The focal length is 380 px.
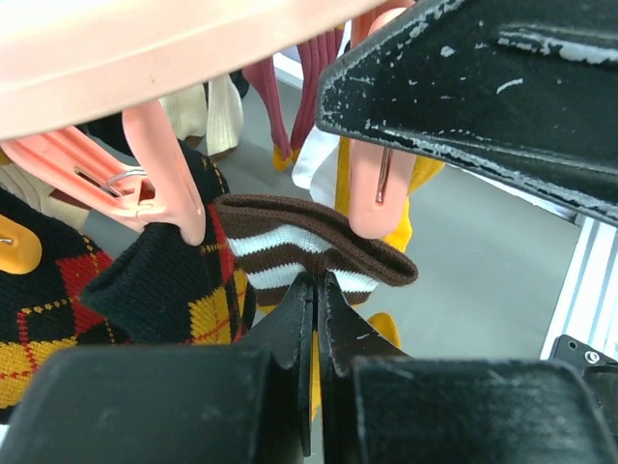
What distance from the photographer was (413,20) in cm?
6.0

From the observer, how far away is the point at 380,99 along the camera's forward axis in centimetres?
6.9

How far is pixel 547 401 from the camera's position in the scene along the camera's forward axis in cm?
3.1

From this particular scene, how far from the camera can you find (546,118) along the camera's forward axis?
62 mm

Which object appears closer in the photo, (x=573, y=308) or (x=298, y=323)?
(x=298, y=323)

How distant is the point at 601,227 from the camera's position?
1.651 feet

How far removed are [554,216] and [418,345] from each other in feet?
0.888

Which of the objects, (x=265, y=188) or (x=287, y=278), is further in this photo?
(x=265, y=188)

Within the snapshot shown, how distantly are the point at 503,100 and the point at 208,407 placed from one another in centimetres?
6.3

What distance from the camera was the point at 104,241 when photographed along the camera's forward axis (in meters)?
0.473

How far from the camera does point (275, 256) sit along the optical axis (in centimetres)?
13.6

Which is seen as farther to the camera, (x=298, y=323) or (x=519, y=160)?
(x=298, y=323)

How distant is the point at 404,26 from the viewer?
61mm

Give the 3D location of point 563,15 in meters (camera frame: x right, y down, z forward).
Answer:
(0.036, -0.031, 0.053)

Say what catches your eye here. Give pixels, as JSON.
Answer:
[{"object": "mustard-orange sock", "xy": [386, 329]}]

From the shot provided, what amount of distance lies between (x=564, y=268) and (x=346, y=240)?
46.9 cm

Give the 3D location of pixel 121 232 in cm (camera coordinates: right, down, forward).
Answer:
(-24.6, 0.0, 47.8)

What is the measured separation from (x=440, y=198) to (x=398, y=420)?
0.518 m
